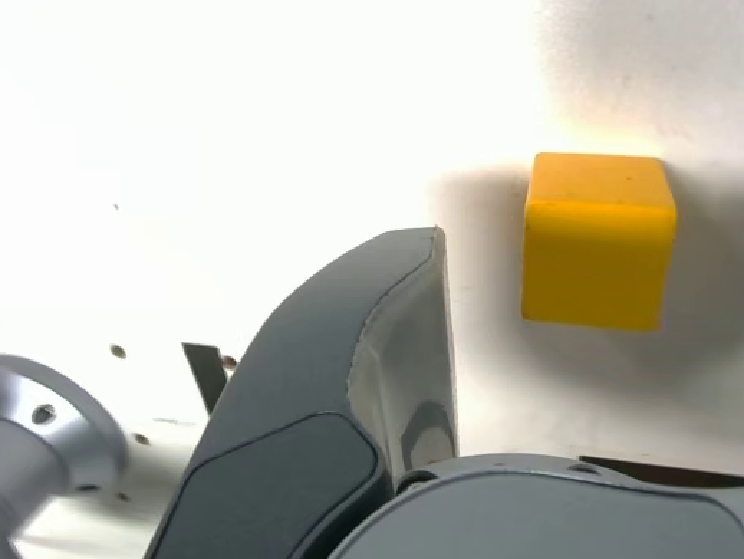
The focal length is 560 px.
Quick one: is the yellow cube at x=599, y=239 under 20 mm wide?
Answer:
no
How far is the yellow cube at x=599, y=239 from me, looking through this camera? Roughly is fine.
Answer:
Looks like 153 mm.
